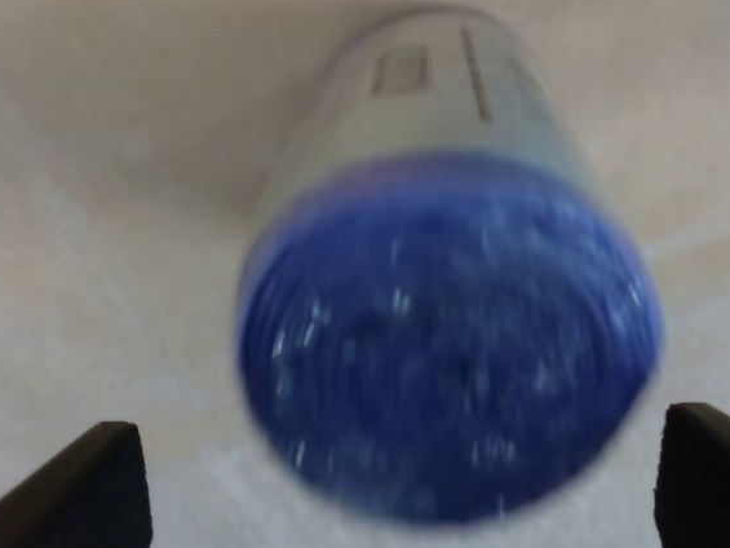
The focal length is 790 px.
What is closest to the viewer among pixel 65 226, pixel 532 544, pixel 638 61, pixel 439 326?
pixel 439 326

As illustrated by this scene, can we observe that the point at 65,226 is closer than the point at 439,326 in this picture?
No

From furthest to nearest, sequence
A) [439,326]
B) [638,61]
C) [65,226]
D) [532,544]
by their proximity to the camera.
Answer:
[532,544], [65,226], [638,61], [439,326]

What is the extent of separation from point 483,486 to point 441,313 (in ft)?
0.10

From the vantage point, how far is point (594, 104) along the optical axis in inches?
8.18

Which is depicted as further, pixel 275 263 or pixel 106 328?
pixel 106 328

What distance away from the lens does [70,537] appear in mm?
93

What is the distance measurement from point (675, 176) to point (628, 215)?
1.6 cm

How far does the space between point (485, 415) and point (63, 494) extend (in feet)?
0.18

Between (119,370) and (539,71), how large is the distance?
15.8 centimetres

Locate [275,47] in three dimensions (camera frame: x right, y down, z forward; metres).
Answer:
(-0.023, -0.058, 0.206)

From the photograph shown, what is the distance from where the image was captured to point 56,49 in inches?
8.24

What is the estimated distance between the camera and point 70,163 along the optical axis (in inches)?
8.82

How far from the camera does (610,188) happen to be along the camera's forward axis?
0.22 m

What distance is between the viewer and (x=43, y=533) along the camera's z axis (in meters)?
0.09

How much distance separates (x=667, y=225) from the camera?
22.3 cm

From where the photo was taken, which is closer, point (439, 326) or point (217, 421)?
point (439, 326)

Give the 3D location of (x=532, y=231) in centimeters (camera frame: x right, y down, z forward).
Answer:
(2.1, -0.5, 10.0)

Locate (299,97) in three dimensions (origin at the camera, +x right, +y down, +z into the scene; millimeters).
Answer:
(-18, -47, 212)

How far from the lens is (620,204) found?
8.66 inches

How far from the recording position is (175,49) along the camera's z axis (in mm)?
207

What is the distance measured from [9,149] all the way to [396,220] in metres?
0.16

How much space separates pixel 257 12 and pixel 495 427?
133mm
